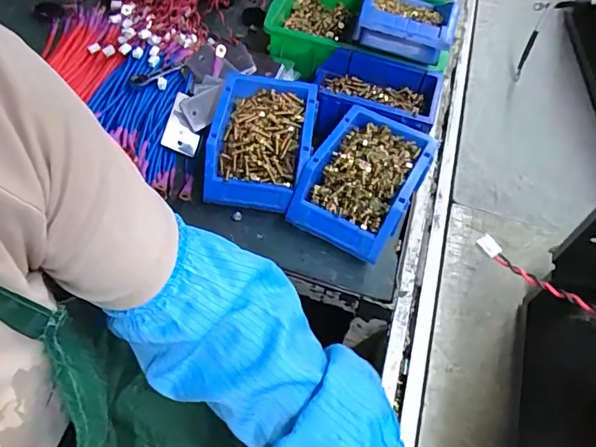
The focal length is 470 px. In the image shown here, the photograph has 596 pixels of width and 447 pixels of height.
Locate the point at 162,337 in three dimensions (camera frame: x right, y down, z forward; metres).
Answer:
(-0.086, 0.072, 0.301)

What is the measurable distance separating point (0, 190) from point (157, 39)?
489 millimetres

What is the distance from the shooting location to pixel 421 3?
0.65m

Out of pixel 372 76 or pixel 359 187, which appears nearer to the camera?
pixel 359 187

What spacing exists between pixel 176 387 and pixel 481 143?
523 mm

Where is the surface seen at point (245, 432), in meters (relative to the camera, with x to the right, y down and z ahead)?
(-0.037, 0.147, 0.335)

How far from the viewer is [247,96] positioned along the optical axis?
0.56 meters

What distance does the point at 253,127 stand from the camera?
20.32 inches

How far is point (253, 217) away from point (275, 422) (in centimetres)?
24.0

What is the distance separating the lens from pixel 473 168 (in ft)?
2.07

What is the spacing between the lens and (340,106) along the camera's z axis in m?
0.54

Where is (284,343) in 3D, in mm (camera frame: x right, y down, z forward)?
(-9, 81, 322)

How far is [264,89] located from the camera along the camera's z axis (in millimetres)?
551

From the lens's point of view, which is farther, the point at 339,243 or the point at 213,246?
the point at 339,243

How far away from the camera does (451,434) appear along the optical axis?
16.99 inches

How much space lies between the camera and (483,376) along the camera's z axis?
0.46 m

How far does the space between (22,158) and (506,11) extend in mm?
888

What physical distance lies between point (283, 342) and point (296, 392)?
0.04 metres

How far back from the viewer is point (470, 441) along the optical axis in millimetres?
429

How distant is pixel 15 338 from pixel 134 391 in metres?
0.21

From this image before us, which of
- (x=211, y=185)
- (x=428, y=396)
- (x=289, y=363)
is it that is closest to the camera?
(x=289, y=363)

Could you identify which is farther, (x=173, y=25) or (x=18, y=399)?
(x=173, y=25)

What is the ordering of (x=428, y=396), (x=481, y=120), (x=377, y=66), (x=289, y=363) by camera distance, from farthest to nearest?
(x=481, y=120), (x=377, y=66), (x=428, y=396), (x=289, y=363)
